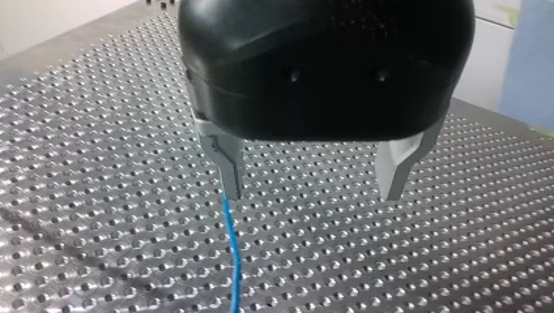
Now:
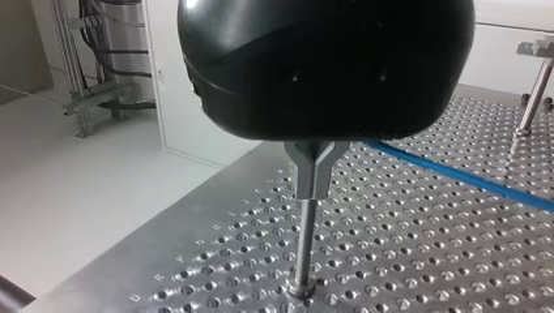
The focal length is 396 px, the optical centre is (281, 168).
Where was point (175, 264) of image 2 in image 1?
out of view
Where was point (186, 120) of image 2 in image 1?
[23, 25]
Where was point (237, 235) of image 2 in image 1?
out of view
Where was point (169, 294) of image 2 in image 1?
out of view
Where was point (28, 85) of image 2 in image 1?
out of view
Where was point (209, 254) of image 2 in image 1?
out of view
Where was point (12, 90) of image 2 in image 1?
out of view
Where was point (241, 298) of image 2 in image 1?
out of view
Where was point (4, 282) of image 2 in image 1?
out of view
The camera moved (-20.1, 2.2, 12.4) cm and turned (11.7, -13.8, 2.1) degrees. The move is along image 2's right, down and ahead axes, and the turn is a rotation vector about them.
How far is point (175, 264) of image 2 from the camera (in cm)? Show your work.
Same point in image 1: out of view, so can't triangulate
Depth by eye ≈ 27.1 cm
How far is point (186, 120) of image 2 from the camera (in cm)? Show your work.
Same point in image 1: (23, 25)
Lens distortion: small
With the camera's turn undone = (23, 25) rotated by (-11.7, 13.8, -2.1) degrees = (148, 128)
Parallax in x = 148 − 186 = -38 px
Pixels from centre = 148 − 281 = -133 px
Depth = (focal length × move right − pixels from centre × move ahead) / parallax = (396 × (-20.1) − (-133) × 12.4) / (-38) = (-7959.6 − (-1649.2)) / (-38) = -6310.4 / (-38) = 166.1 cm
